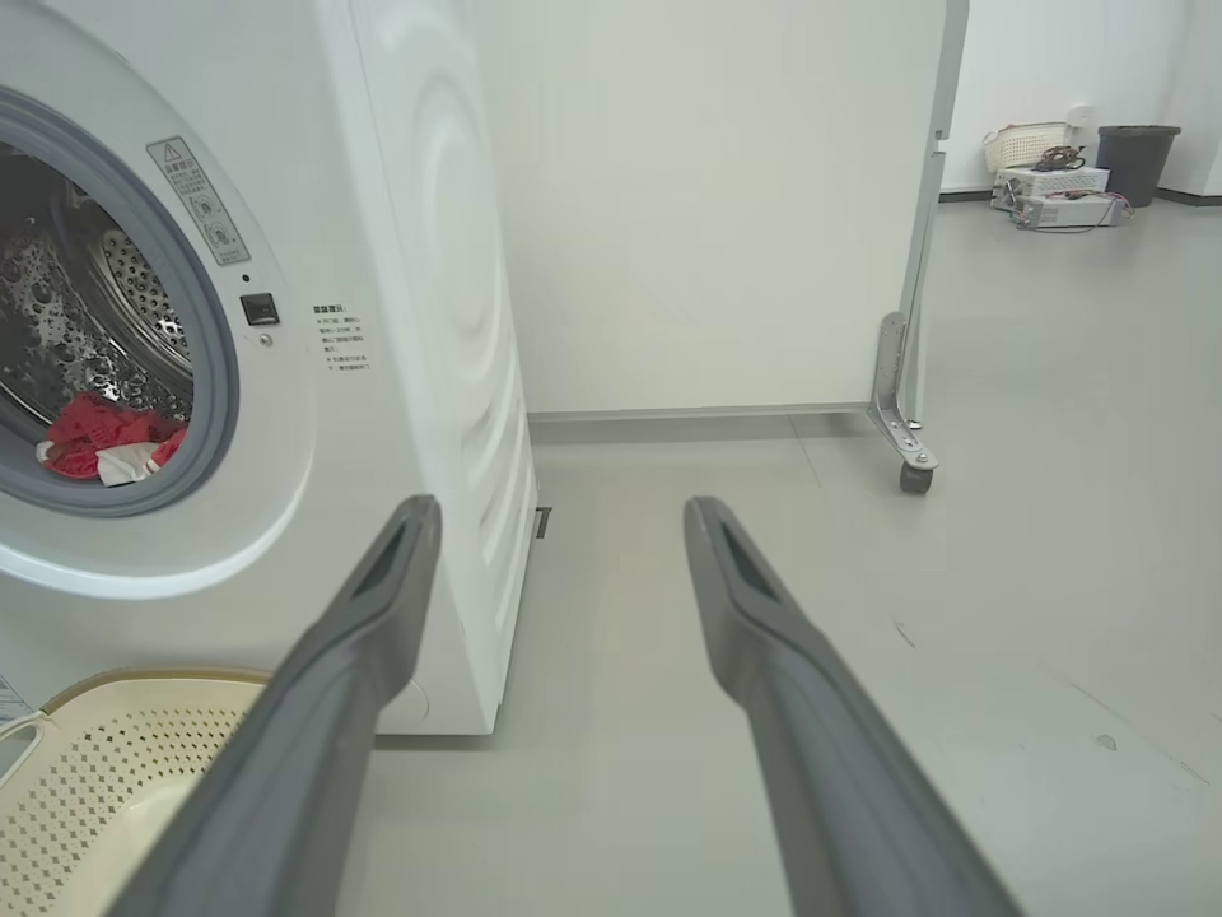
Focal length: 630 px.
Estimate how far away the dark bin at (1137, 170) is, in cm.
206.9
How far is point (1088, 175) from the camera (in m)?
2.02
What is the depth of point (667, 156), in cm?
83.1
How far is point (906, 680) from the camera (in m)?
0.65
